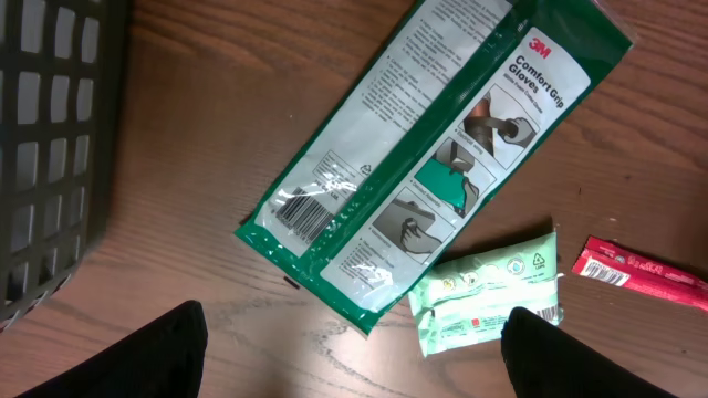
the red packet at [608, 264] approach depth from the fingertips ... 175 millimetres
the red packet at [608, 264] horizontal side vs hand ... Right
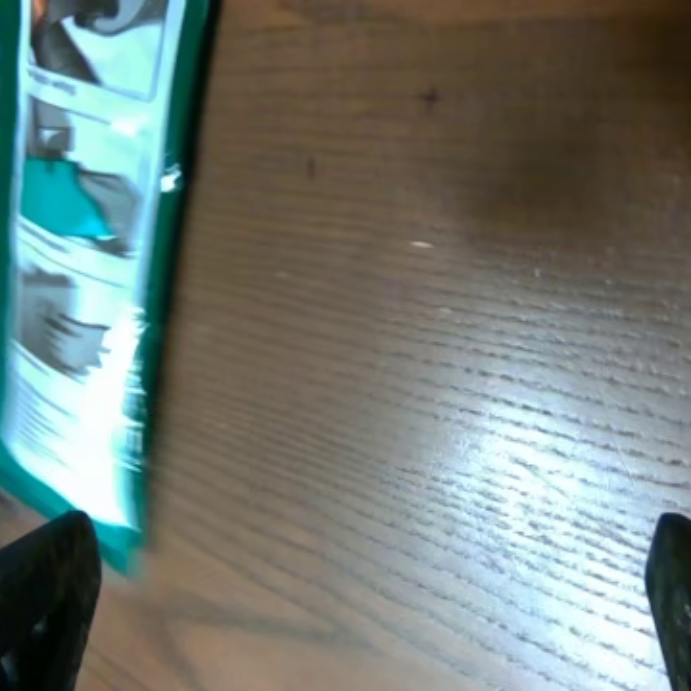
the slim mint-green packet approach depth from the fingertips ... 142 millimetres
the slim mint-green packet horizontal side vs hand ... Left
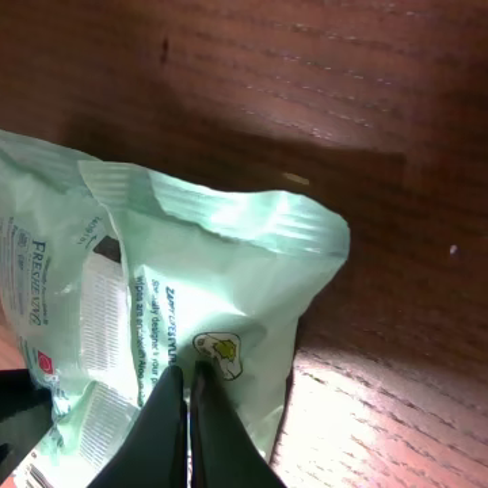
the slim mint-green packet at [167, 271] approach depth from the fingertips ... 9 millimetres
